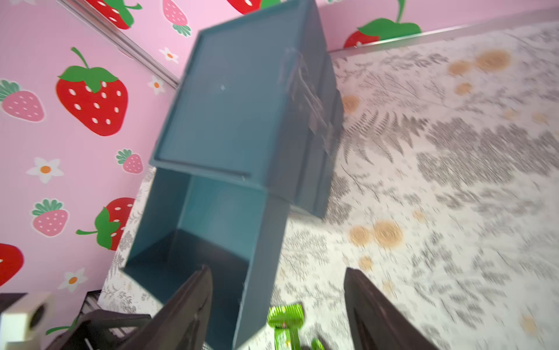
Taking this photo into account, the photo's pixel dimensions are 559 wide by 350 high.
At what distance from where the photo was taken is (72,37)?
0.537m

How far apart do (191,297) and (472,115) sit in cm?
42.2

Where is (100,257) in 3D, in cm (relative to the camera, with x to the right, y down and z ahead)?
(-57.0, 26.0, 64.1)

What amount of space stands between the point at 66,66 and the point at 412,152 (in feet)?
2.804

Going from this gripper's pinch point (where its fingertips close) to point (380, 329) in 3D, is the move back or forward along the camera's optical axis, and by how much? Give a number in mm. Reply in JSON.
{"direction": "back", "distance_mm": 30}

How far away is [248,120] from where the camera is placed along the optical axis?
0.658 ft

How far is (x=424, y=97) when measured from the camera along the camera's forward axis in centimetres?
33.9

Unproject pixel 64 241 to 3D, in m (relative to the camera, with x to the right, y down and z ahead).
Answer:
(-0.606, 0.188, 0.563)

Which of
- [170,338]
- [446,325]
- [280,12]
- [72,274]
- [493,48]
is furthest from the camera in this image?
[72,274]

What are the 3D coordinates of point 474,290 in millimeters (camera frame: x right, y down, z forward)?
(252, 141, 249)

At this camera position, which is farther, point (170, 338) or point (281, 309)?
point (281, 309)

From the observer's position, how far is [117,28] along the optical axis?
0.600 m

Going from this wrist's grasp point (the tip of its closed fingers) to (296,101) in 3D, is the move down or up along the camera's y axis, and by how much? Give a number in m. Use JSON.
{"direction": "up", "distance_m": 0.118}

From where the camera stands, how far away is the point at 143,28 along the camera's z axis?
57.8 centimetres

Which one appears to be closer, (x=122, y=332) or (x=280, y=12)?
(x=280, y=12)

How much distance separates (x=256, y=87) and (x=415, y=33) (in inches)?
15.44

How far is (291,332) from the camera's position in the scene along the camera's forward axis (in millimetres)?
315

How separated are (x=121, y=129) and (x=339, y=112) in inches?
27.51

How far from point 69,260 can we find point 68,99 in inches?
16.94

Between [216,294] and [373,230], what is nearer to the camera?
[216,294]

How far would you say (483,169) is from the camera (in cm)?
27.8

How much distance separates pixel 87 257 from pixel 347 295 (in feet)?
2.724

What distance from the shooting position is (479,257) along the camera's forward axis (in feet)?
0.838

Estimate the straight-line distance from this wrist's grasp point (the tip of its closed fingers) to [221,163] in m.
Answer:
0.133

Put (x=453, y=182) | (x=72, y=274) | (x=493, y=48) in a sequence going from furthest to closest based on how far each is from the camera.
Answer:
(x=72, y=274) > (x=493, y=48) > (x=453, y=182)

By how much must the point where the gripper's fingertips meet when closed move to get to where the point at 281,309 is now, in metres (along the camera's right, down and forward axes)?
(0.010, 0.175, 0.250)

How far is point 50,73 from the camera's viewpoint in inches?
20.12
